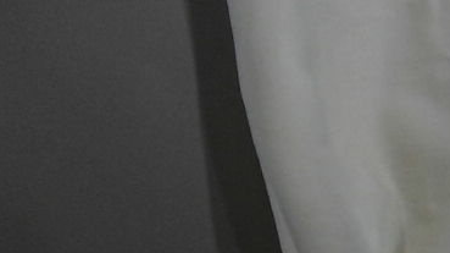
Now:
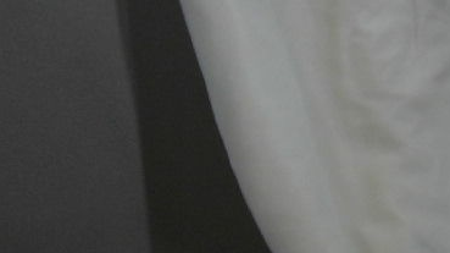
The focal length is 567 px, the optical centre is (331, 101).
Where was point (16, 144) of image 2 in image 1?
[89, 157]
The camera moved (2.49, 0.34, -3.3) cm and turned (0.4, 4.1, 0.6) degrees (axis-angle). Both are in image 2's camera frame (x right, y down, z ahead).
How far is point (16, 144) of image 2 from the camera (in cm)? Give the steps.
In image 1: (89, 157)
Lens distortion: small
Corrected for the turn = (89, 157) rotated by (-0.4, -4.1, -0.6) degrees = (40, 166)
Shift in x = 40 - 16 = 24 px
Pixels from centre = 40 - 331 = -291 px
Depth = (focal length × move right - pixels from centre × move ahead) / shift = (567 × 2.49 - (-291) × (-3.3)) / 24 = (1411.83 - 960.3) / 24 = 451.53 / 24 = 18.8 cm
